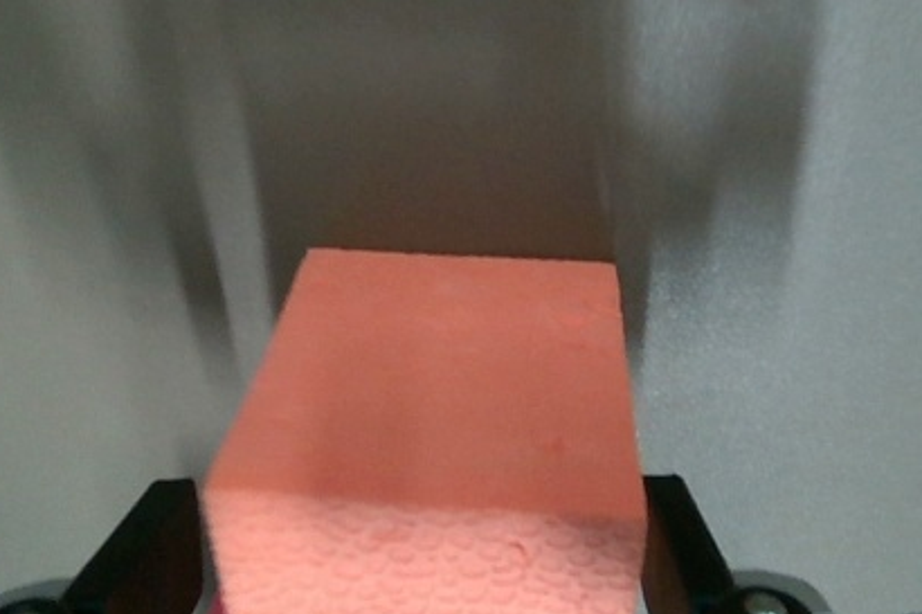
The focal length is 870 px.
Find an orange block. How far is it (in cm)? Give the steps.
Location: (423, 504)
Edges: (208, 483), (639, 483)
Size in the image = 639 − 208 = 431 px
Real size ≈ 5.7 cm
Distance = focal length × real size ÷ size in the image = 870 × 5.7 ÷ 431 = 11.5 cm
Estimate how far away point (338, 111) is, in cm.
15.5
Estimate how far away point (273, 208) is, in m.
0.165
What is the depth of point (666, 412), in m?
0.179
